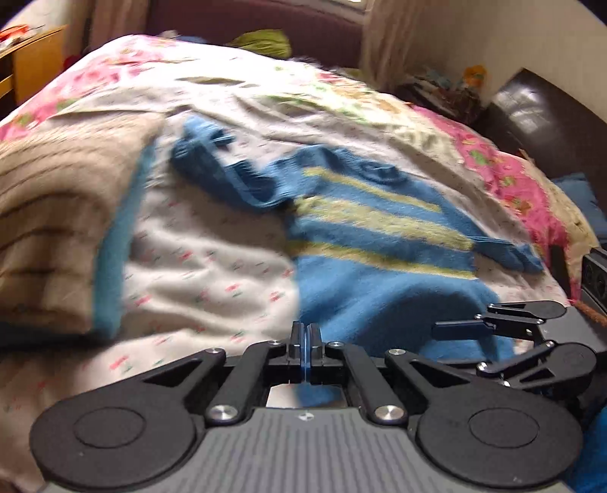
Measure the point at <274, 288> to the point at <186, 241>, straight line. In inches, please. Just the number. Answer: 4.1
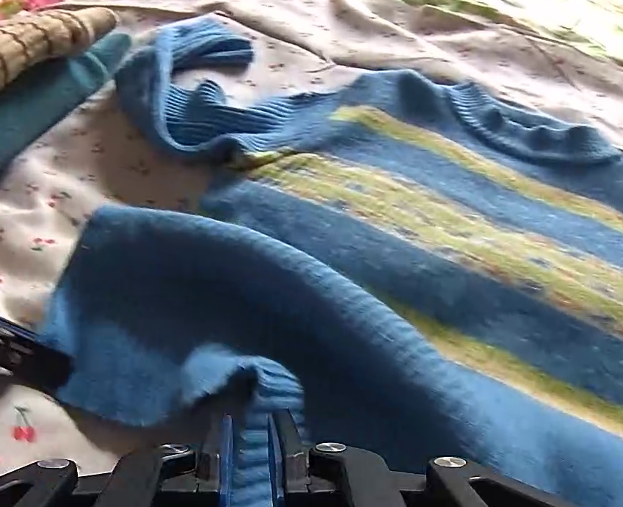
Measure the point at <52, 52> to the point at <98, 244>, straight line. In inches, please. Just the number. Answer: 9.2
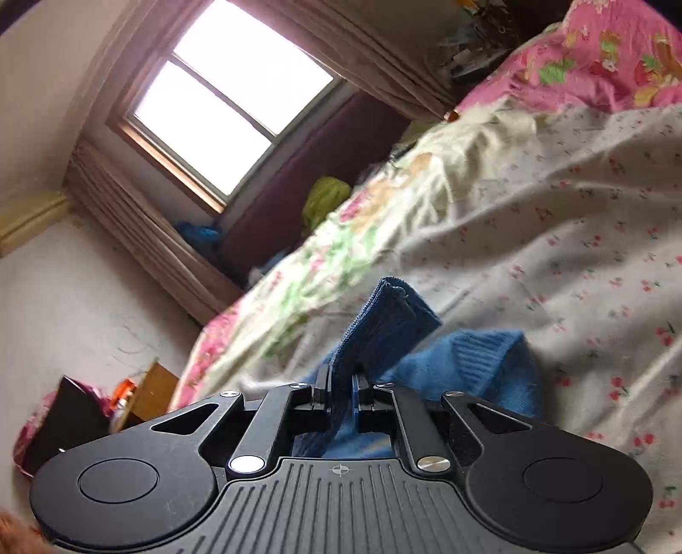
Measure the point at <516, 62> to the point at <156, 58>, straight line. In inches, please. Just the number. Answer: 99.7
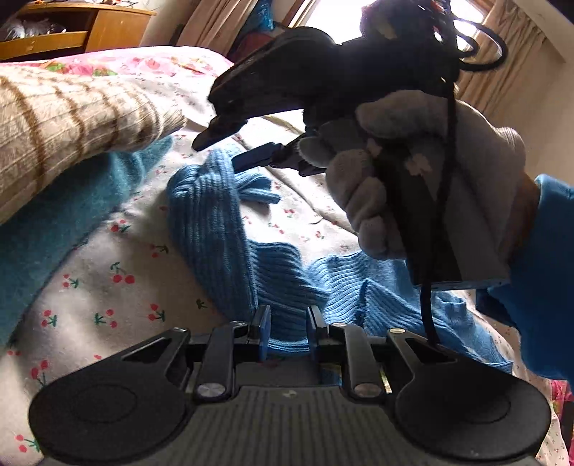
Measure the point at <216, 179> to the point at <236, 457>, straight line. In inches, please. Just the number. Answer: 6.9
